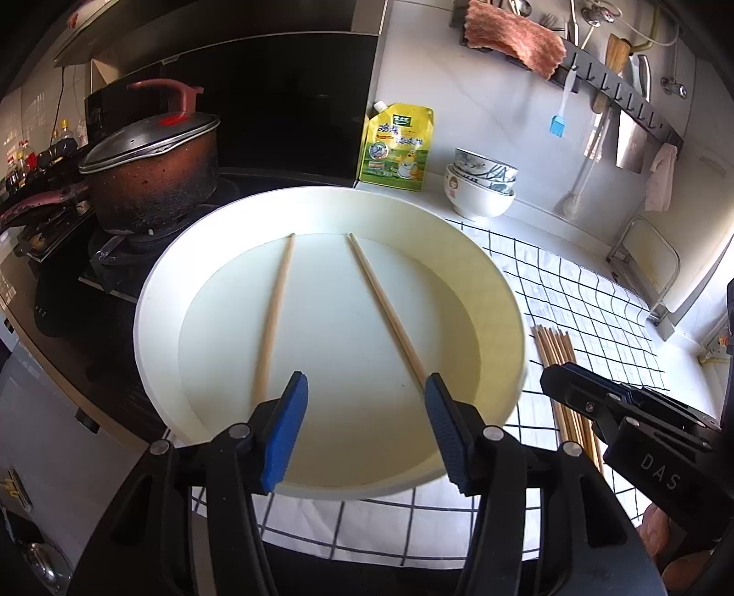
When the basin near (152,294) and point (580,203) are compared by camera distance, the farther is point (580,203).
Of the checked cloth near (578,294) and point (165,195), the one with the larger depth is the checked cloth near (578,294).
Point (534,103) lies at roughly 36.7 cm from the camera.
The camera sees point (398,370) at a depth of 21.0 cm.
Judging by eye, point (205,284) is 23.7 cm from the camera.
Measured from the camera, point (182,253) is 19.9 cm away.
